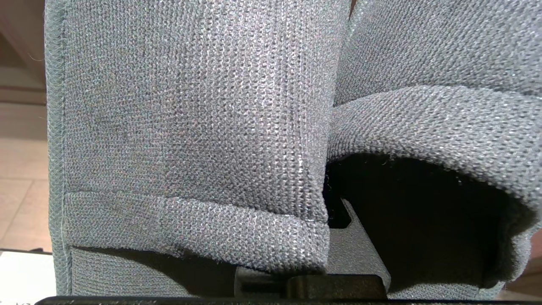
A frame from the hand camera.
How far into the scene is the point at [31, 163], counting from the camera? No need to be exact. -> Around 29 in
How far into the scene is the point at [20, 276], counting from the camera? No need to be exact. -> Around 15 in
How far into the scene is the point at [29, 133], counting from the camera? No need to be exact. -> Around 31 in
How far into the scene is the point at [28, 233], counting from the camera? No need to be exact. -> Around 25 in
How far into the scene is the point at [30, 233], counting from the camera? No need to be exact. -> Around 25 in
